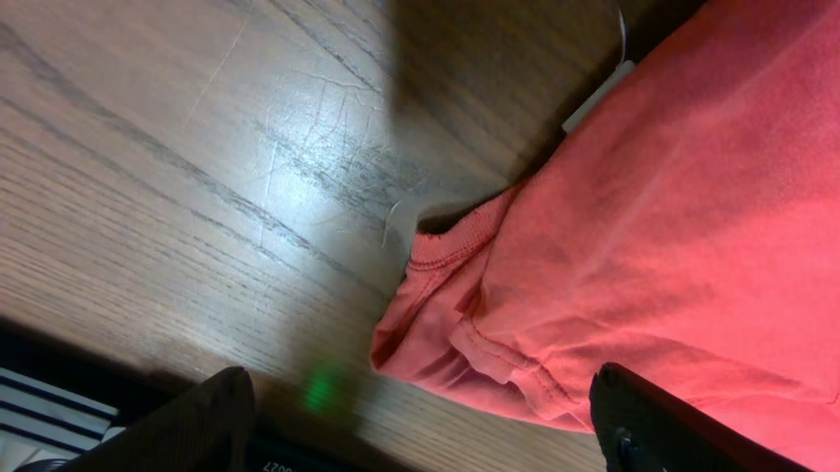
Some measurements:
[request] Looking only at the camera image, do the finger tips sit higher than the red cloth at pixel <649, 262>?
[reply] No.
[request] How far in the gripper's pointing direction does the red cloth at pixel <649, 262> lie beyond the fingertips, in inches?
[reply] 2.9 inches.
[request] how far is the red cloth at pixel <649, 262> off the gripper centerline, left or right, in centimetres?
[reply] 8.9 centimetres to the right.
